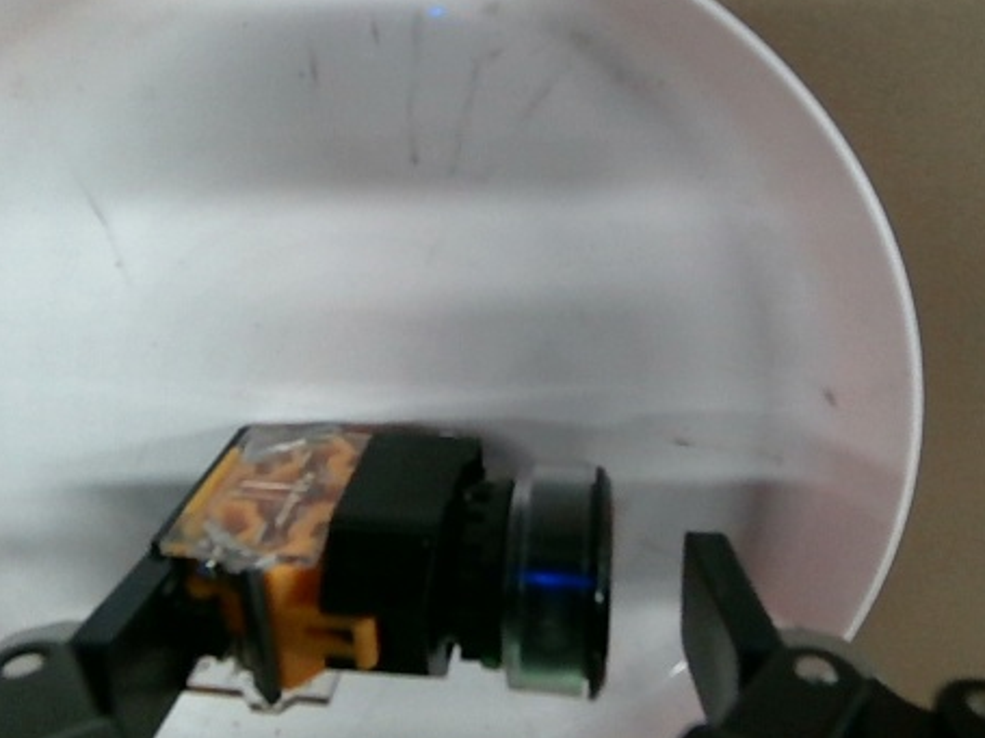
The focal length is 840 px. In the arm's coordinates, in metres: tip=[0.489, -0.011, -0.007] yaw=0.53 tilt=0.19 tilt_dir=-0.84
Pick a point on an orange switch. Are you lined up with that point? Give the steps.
Orange switch: pixel (392, 576)
Where the gripper would land: (456, 555)
Gap right in the picture ≈ -0.008 m
Gap up in the picture ≈ 0.027 m (measured in the arm's xy plane; from this camera angle, the point appears below the landing spot)
Picture right, in the arm's axes = (cos(yaw), sin(yaw)) = (cos(0.53), sin(0.53)) = (0.863, 0.506)
Picture up, in the arm's axes = (-sin(yaw), cos(yaw)) = (-0.506, 0.863)
Move = gap right × picture right + gap up × picture up = -0.008 × (0.863, 0.506) + 0.027 × (-0.506, 0.863) = (-0.021, 0.019) m
New position = tip + move = (0.489, -0.011) + (-0.021, 0.019) = (0.468, 0.008) m
Length of the move = √((-0.021)² + 0.019²) = 0.028 m
Lined up (within 0.02 m)? 0.028 ≥ 0.02, so no
